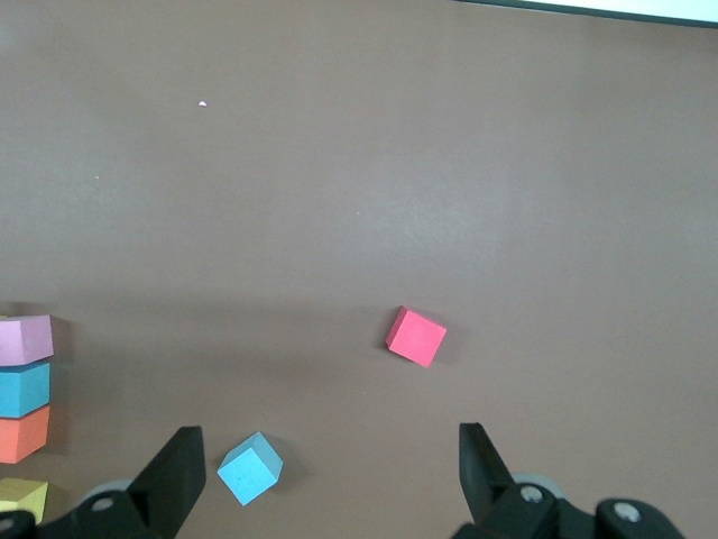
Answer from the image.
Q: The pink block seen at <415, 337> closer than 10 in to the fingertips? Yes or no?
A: no
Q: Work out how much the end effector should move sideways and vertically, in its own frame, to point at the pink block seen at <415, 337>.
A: right by 3.4 in; down by 3.0 in
